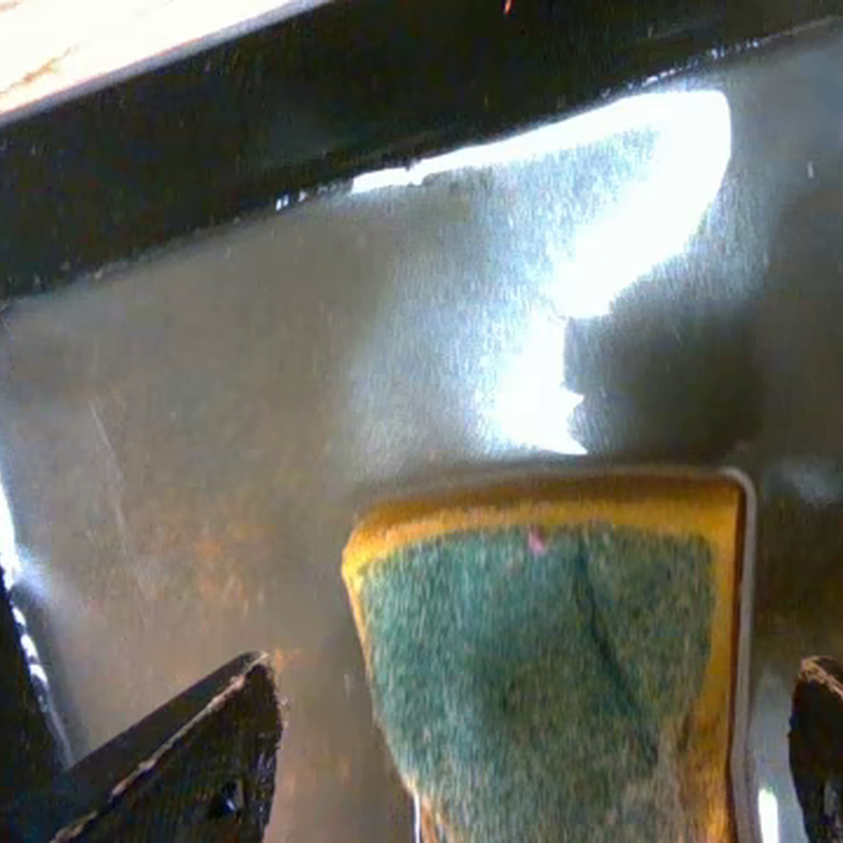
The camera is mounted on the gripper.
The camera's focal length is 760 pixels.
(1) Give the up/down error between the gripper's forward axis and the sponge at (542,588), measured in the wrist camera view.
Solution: 13 mm up
